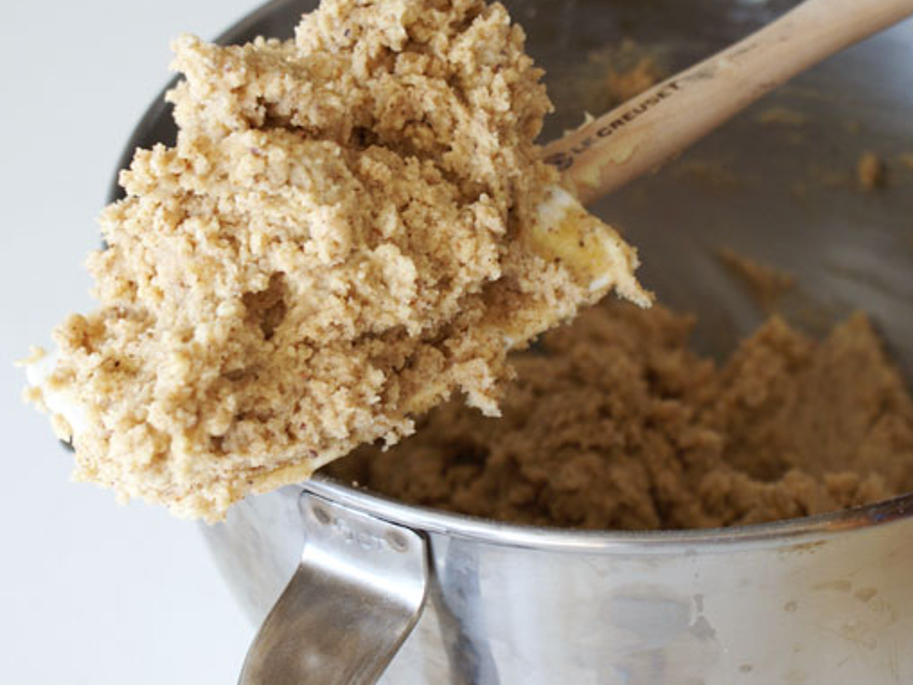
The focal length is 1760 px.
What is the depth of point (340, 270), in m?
0.298
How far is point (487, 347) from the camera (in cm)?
32.4
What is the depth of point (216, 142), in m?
0.303
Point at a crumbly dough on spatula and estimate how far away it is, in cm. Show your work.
Pixel: (327, 243)
Opposite edges: (79, 475), (522, 54)
Span in the image = √((522 − 79)² + (475 − 54)²) = 611 px
Actual span ≈ 10.5 cm
Distance = focal length × actual span ÷ span in the image = 1760 × 10.5 ÷ 611 = 30.2 cm
